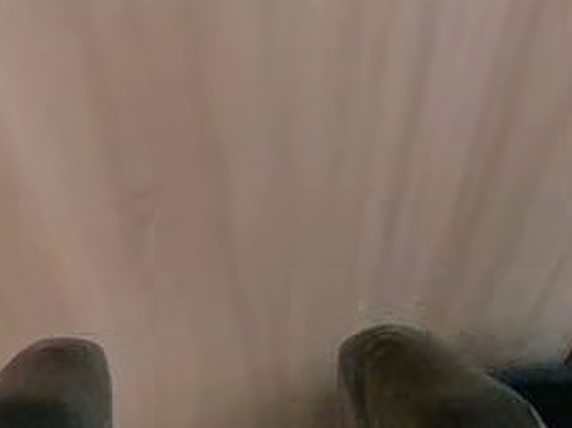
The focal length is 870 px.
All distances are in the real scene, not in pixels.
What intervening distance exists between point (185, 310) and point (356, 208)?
0.10 metres

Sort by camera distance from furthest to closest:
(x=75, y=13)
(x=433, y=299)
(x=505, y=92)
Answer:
(x=433, y=299) → (x=505, y=92) → (x=75, y=13)

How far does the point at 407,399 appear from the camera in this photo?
79mm

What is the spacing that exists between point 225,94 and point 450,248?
16.6 centimetres

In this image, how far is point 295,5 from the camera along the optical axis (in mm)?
287

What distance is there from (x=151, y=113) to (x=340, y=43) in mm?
69

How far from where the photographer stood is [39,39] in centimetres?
27.1

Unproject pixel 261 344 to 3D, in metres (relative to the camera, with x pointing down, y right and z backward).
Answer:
(0.071, -0.014, -0.470)

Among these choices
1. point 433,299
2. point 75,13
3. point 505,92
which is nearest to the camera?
point 75,13

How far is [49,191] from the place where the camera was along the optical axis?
33.0 centimetres

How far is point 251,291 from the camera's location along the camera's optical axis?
0.42m

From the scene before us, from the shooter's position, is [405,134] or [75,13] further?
[405,134]

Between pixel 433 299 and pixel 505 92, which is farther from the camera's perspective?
pixel 433 299

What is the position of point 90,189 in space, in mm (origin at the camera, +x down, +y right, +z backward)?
(-10, -77, -334)

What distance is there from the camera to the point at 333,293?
0.44 meters

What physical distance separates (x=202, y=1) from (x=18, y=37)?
59mm

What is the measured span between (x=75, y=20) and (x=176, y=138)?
0.224 ft

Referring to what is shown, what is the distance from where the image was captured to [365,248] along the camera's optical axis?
0.41 m

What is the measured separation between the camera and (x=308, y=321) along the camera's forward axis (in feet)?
1.50

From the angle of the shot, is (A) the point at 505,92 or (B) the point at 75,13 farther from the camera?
(A) the point at 505,92

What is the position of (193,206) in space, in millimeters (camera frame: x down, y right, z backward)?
(-3, -39, -357)

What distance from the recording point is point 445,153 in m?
0.37

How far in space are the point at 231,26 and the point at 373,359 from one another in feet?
0.70
